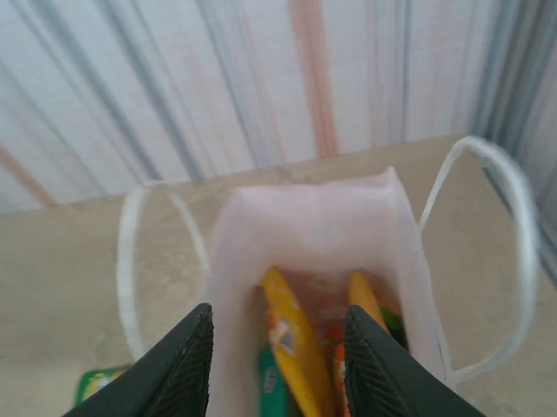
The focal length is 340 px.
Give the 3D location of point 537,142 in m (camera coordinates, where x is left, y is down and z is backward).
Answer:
(-0.387, -0.094, -0.504)

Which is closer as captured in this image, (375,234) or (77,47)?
(375,234)

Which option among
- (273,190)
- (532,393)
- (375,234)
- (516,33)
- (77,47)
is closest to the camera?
(273,190)

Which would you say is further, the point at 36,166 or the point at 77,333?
the point at 36,166

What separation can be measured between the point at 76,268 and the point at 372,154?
1.904 ft

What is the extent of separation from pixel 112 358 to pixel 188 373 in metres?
0.49

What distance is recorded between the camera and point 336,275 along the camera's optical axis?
32.1 cm

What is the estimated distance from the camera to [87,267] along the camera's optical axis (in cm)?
61.1

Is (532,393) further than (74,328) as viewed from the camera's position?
No

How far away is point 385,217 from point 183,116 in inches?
17.76

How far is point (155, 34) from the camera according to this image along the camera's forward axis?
499mm

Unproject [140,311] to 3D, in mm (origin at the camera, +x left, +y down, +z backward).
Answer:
(208, 161, -521)

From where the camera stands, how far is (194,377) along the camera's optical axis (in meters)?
0.08

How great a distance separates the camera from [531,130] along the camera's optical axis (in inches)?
20.21

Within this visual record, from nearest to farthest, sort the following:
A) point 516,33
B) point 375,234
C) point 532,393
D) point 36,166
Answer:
1. point 375,234
2. point 532,393
3. point 516,33
4. point 36,166

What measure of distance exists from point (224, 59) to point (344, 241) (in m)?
0.38

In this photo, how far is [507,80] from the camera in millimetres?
520

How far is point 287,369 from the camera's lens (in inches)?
9.00

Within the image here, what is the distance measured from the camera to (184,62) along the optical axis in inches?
20.85

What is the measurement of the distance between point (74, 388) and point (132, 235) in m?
0.26

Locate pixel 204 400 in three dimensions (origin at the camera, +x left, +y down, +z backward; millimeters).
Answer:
(19, 50, -87)

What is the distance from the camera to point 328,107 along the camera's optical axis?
0.58m

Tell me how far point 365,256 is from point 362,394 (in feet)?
0.72
